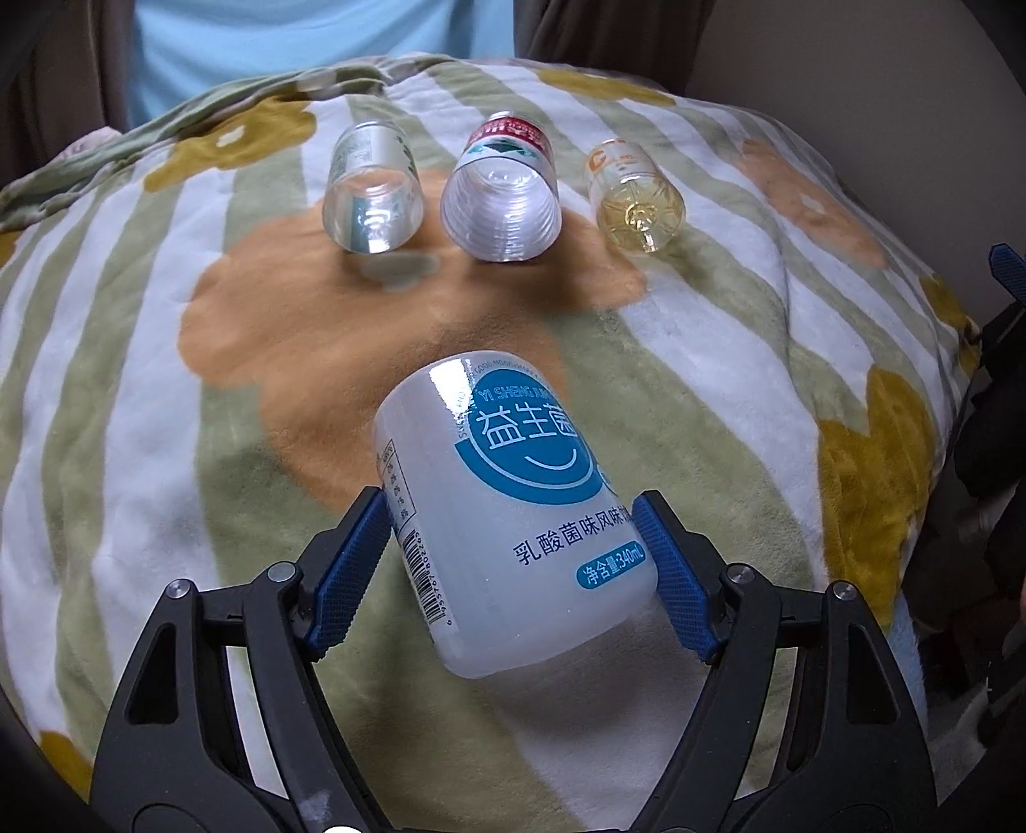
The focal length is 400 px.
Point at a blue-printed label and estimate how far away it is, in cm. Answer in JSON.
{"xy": [514, 512], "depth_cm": 8.0}
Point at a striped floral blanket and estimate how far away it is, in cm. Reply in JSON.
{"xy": [192, 448], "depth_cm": 13.1}
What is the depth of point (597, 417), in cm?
17.8
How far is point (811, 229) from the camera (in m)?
0.395
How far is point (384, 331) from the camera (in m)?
0.187
